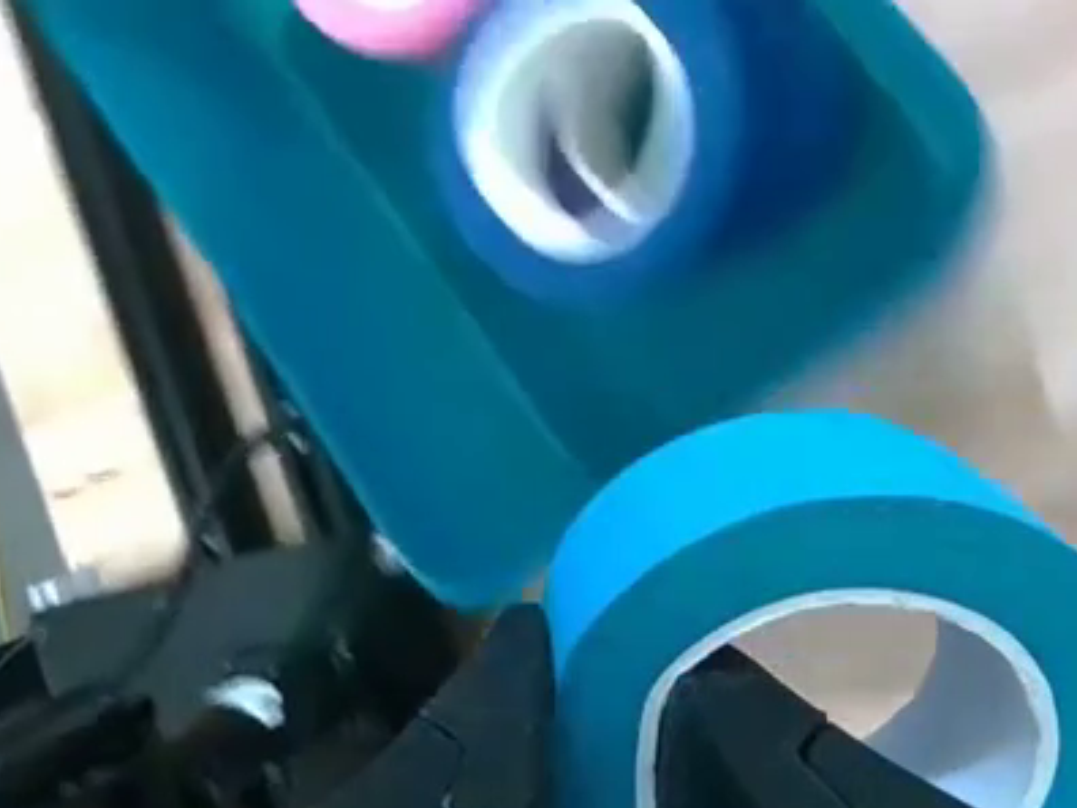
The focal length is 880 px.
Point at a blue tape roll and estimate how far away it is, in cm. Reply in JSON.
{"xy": [648, 131], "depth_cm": 15.5}
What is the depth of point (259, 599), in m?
0.270
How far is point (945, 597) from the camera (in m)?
0.086
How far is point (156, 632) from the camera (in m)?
0.289
